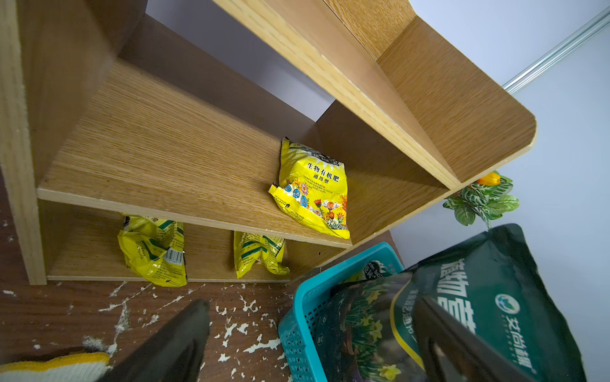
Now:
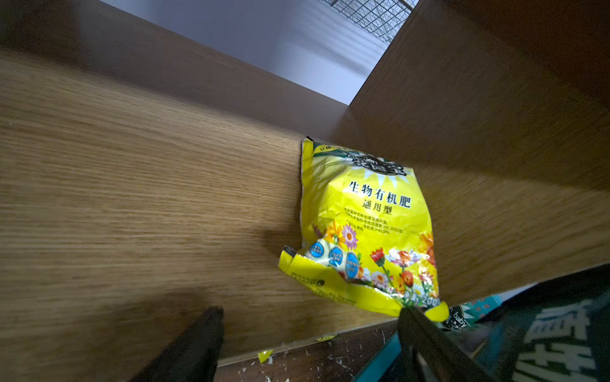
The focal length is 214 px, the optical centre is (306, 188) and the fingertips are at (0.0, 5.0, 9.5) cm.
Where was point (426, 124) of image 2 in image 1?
[354, 144]
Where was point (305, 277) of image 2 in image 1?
[281, 199]
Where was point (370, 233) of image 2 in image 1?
[315, 191]
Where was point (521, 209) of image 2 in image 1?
[390, 190]
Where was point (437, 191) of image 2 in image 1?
[357, 181]
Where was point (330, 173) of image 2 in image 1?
[298, 157]
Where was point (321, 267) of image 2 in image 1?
[289, 196]
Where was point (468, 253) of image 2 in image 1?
[367, 213]
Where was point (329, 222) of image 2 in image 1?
[295, 178]
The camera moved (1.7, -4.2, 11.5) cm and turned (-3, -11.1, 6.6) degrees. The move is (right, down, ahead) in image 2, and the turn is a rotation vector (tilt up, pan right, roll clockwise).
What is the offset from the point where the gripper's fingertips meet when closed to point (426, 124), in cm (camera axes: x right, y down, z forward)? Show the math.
Same point in image 1: (354, 144)
Lens distortion: small
Without the rotation = (354, 144) rotated by (3, 11.1, -6.6) degrees = (394, 121)
Shift in x = 394 - 426 = -32 px
Pixels from centre = 394 - 306 = 88 px
Depth = (focal length * move right - pixels from centre * move ahead) / shift = (214 * 1.7 - 88 * 11.5) / (-32) = (363.8 - 1012) / (-32) = -648.2 / (-32) = 20.3 cm
Right of the camera ≈ 11.4 cm
Down from the camera ≈ -5.6 cm
From the fingertips = (right, down, depth) - fingertips = (11.4, -5.6, 20.3) - (0.0, 5.0, 9.5) = (11.4, -10.6, 10.8) cm
Is that point where the fingertips would close? no
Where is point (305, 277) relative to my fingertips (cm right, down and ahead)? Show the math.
Same point in image 1: (281, 199)
Lens distortion: small
Without the rotation = (281, 199) rotated by (3, 11.1, -6.6) degrees = (323, 188)
Shift in y = 188 - 277 = -89 px
Pixels from centre = 188 - 188 = 0 px
Depth = (focal length * move down - pixels from centre * move ahead) / shift = (214 * (-4.2) - 0 * 11.5) / (-89) = (-898.8 - 0) / (-89) = -898.8 / (-89) = 10.1 cm
Right of the camera ≈ -0.1 cm
Down from the camera ≈ 3.9 cm
From the fingertips = (right, down, depth) - fingertips = (-0.1, 3.9, 10.1) - (0.0, 5.0, 9.5) = (-0.1, -1.1, 0.6) cm
Is that point where the fingertips would close? maybe
